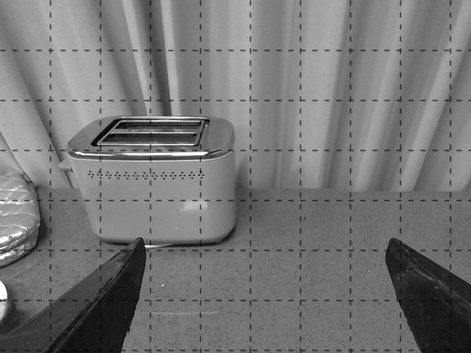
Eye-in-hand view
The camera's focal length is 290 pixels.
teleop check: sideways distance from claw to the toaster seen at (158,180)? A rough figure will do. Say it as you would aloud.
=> Left by five inches
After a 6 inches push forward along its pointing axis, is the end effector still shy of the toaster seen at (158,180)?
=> Yes
